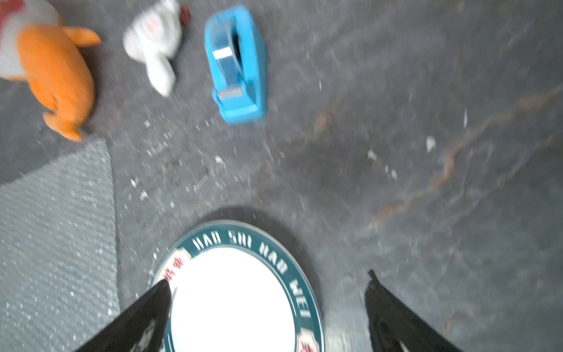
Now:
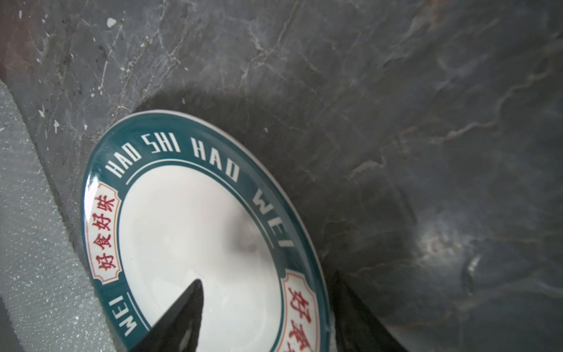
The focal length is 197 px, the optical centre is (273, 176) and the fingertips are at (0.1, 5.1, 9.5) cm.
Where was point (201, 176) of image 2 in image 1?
[259, 263]
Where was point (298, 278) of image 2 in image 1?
[308, 337]
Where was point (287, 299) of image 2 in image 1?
[298, 351]
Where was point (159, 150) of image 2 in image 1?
[236, 242]
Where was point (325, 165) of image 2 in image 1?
[328, 274]
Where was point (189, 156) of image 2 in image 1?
[255, 250]
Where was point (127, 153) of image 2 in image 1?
[212, 236]
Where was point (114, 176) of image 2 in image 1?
[194, 246]
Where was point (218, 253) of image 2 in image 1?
[254, 306]
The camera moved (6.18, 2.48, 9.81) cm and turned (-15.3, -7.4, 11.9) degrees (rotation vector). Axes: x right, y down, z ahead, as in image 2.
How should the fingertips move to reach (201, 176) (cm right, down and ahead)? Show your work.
In image 1: (259, 263)
Lens distortion: small
Corrected for the turn = (259, 263) rotated by (15.3, 7.4, -11.9) degrees = (296, 204)
Shift in x = 296 − 201 = 95 px
Pixels from centre = 296 − 273 = 23 px
Depth = (focal length × move right − pixels from centre × move ahead) ÷ shift = (197 × 6.18 − 23 × 9.81) ÷ 95 = (1217.46 − 225.63) ÷ 95 = 991.83 ÷ 95 = 10.4 cm
Right of the camera = (x − centre x) × depth ÷ focal length = (201 − 273) × 10.4 ÷ 197 = -3.8 cm
Down from the camera = (y − centre y) × depth ÷ focal length = (176 − 176) × 10.4 ÷ 197 = 0.0 cm
From the fingertips = (right, down, depth) − fingertips = (-3.8, 0.0, 10.4) − (0.1, 5.1, 9.5) = (-3.9, -5.1, 0.9) cm
Between the fingers? no
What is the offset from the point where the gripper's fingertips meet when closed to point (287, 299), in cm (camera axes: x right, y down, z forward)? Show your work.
In image 1: (298, 351)
Lens distortion: small
Corrected for the turn = (298, 351) rotated by (15.3, 7.4, -11.9) degrees = (344, 268)
Shift in x = 344 − 287 = 57 px
Pixels from centre = 344 − 273 = 71 px
Depth = (focal length × move right − pixels from centre × move ahead) ÷ shift = (197 × 6.18 − 71 × 9.81) ÷ 57 = (1217.46 − 696.51) ÷ 57 = 520.95 ÷ 57 = 9.1 cm
Right of the camera ≈ 0.7 cm
Down from the camera ≈ 5.4 cm
From the fingertips = (right, down, depth) − fingertips = (0.7, 5.4, 9.1) − (0.1, 5.1, 9.5) = (0.6, 0.3, -0.4) cm
Between the fingers? yes
